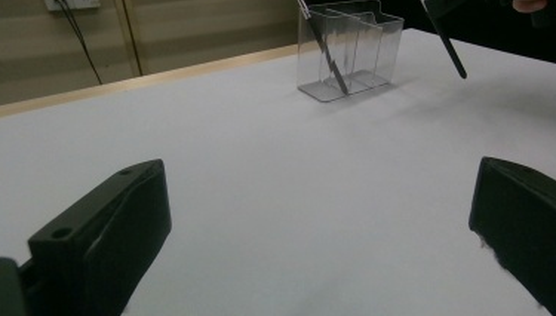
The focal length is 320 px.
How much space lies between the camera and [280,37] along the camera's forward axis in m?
1.81

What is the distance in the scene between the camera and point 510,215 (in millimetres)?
77

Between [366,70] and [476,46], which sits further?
[476,46]

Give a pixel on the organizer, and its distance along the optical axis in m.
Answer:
[359, 45], 0.370 m

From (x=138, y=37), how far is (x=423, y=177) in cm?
142.1

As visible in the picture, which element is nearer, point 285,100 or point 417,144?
point 417,144

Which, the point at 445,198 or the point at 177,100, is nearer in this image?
the point at 445,198

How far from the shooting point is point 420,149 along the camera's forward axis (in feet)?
1.02

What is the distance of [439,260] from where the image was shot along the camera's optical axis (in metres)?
0.21

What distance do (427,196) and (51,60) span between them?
143.0cm

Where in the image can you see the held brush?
(442, 39)

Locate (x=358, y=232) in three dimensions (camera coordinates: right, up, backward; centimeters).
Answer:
(5.6, -5.2, -22.5)

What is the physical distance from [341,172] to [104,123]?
0.25m

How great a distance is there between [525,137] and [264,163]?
0.28 meters

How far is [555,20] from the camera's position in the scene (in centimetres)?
34.2

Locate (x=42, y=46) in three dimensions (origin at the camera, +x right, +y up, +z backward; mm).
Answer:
(-863, 408, -1187)

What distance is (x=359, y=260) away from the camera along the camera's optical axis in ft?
0.68

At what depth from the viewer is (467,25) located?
956 mm

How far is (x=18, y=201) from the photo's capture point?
0.819 ft
